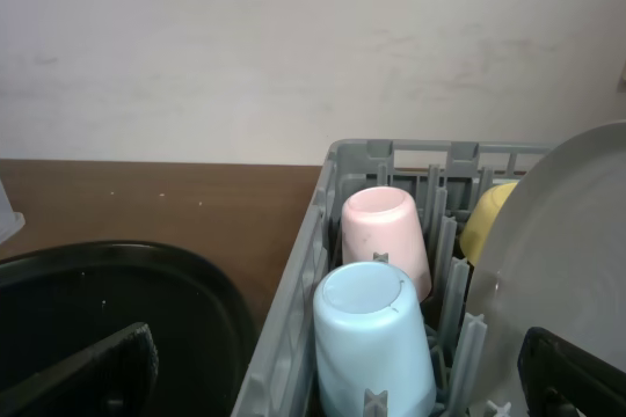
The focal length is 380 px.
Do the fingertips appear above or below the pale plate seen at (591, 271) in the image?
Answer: Below
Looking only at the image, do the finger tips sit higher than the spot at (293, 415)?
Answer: Yes
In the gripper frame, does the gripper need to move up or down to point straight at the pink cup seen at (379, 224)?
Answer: Down
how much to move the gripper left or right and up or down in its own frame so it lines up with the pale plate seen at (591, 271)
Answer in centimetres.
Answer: Right: 14.1 cm / down: 4.5 cm
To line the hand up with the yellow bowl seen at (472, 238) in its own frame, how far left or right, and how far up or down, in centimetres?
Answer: Right: 11.9 cm / down: 8.6 cm
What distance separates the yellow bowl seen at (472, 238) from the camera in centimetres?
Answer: 32.2 cm
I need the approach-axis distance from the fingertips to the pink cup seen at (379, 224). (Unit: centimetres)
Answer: 17.4 cm
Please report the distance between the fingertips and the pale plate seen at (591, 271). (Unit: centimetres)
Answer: 17.9 cm
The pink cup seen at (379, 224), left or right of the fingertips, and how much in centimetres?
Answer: Right: 3.4 cm
